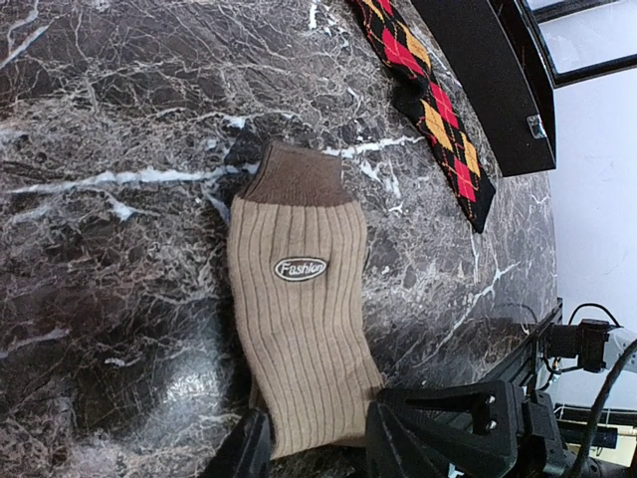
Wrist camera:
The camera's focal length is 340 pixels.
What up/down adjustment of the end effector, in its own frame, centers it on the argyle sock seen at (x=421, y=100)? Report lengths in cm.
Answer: 8.9cm up
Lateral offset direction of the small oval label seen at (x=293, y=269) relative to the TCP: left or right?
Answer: left
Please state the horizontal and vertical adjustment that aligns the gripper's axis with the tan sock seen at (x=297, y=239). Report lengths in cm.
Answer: 0.9cm left, 2.5cm up
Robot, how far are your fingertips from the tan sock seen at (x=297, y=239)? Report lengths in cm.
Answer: 8.2cm
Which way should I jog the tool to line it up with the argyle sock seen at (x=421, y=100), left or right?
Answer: right
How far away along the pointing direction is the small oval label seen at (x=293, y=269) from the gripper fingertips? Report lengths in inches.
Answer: 2.8in
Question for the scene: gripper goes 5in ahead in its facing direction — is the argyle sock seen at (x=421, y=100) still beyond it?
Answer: yes
